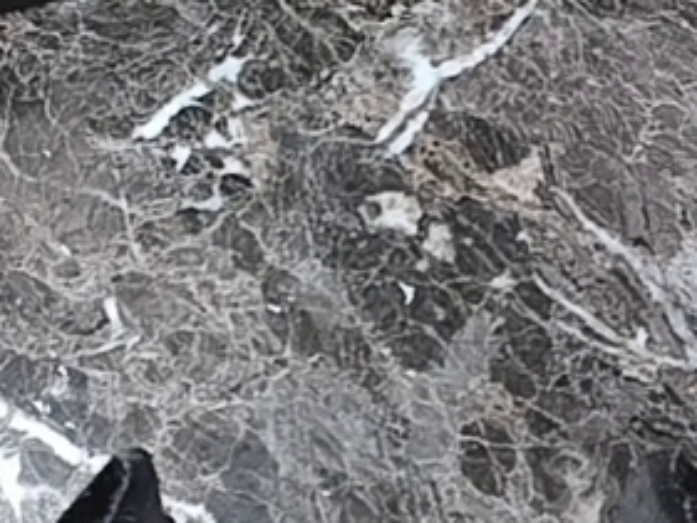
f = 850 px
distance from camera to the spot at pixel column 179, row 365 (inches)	9
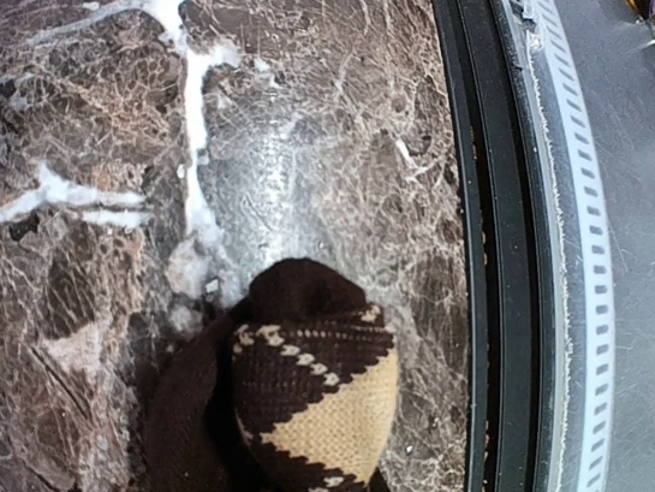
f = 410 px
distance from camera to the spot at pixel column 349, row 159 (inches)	5
